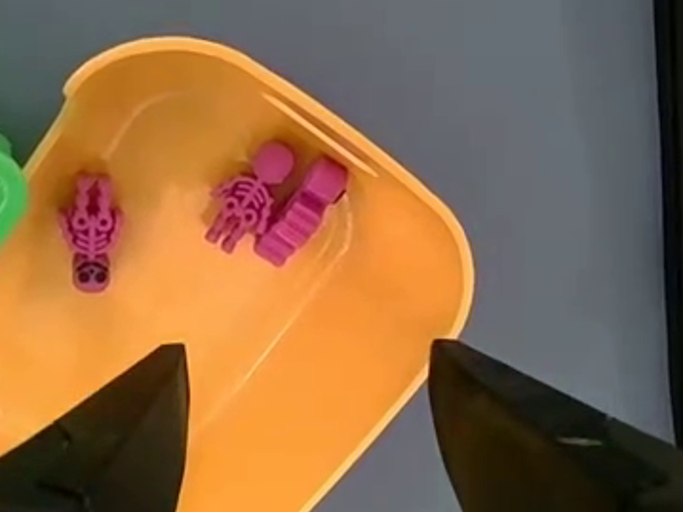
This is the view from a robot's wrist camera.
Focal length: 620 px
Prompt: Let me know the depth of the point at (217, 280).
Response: 0.192 m

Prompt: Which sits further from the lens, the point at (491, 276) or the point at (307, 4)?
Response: the point at (491, 276)

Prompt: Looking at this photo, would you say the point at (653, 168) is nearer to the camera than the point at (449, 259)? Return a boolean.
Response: false

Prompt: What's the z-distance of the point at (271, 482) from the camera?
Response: 0.174 m

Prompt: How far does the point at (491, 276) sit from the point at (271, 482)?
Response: 0.101 m

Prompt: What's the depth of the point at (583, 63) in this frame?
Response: 0.199 m

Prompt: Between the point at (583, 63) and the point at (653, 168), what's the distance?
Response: 0.045 m

